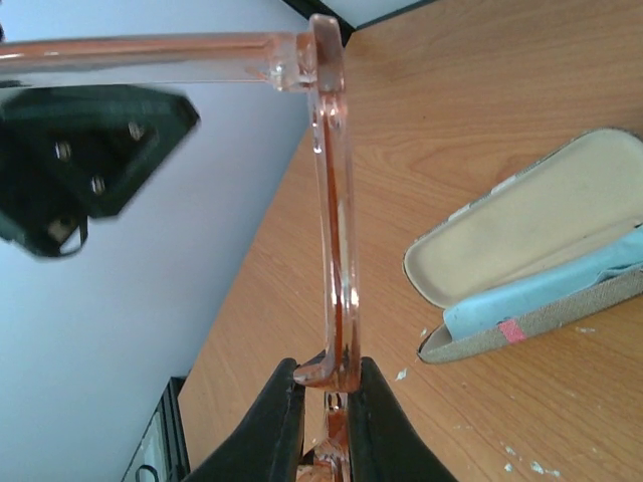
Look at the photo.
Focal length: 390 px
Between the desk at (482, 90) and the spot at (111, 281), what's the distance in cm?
63.7 cm
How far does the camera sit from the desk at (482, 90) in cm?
35.2 cm
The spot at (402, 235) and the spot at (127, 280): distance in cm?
52.7 cm
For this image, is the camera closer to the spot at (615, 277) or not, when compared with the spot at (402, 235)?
yep
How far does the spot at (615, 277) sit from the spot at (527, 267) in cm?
7.6 cm
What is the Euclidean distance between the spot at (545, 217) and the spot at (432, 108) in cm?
20.4 cm
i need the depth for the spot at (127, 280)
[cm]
68.5 cm
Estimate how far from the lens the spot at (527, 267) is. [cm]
24.4 cm
